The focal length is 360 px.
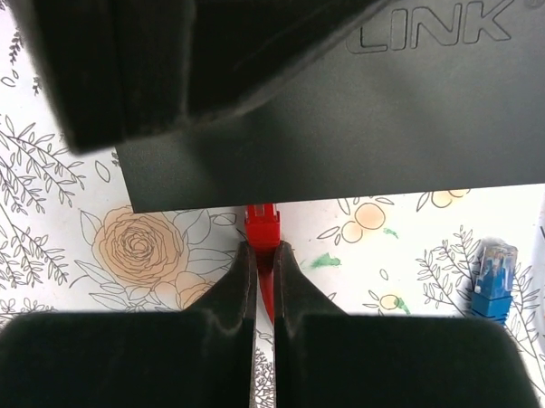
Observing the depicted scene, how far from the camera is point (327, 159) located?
10.5cm

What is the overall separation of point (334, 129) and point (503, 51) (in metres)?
0.05

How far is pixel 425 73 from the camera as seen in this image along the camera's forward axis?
0.315 ft

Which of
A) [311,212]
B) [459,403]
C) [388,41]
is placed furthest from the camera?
[311,212]

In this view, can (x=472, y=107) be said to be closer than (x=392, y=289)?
Yes

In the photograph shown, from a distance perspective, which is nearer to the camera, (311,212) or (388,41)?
(388,41)

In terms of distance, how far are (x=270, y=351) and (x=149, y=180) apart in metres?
0.10

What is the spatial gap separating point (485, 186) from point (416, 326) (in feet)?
0.30

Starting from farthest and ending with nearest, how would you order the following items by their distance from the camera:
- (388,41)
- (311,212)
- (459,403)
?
1. (311,212)
2. (388,41)
3. (459,403)

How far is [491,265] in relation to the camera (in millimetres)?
144

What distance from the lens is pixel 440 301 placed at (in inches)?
6.23

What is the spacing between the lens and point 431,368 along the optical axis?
3.1 centimetres

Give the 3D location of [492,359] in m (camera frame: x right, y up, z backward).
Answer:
(0.020, -0.014, -0.032)

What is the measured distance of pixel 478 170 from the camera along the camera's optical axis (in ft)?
0.34

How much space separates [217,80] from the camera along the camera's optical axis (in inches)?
1.51

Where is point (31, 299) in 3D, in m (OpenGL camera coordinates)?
(-0.113, -0.045, -0.164)

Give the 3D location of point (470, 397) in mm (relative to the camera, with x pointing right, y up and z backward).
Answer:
(17, -16, -30)

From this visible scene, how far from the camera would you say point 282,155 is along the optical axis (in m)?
0.11

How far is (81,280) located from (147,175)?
0.267 feet

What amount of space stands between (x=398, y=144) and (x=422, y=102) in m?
0.01

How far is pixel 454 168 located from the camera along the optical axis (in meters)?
0.10

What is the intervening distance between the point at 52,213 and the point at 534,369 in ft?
0.76

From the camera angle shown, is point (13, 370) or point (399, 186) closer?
point (13, 370)
